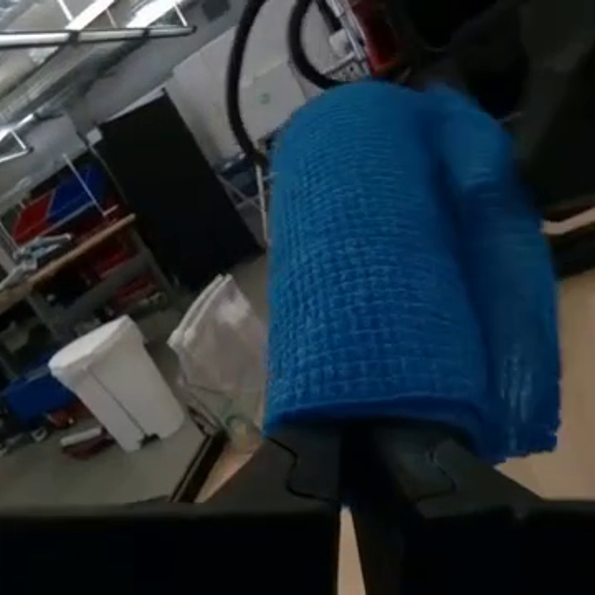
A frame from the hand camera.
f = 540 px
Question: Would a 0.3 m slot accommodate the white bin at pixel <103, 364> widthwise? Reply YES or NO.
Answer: NO.

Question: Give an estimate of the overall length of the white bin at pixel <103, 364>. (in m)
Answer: 0.59 m.

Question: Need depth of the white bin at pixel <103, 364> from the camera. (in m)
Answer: 2.52 m.

